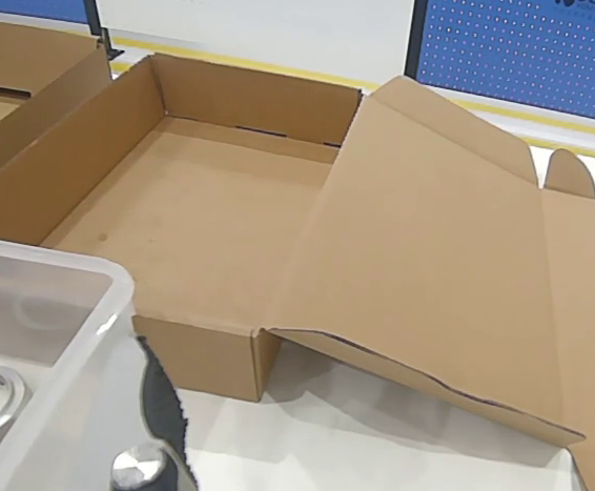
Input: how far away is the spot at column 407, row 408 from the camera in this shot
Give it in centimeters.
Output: 31.1
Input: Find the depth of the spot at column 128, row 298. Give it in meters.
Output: 0.257
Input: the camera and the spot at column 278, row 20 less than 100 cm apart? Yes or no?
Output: No.
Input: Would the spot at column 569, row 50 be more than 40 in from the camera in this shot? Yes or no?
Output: Yes.
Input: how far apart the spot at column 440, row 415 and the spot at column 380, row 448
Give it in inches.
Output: 1.8
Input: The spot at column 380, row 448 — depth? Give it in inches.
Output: 11.4
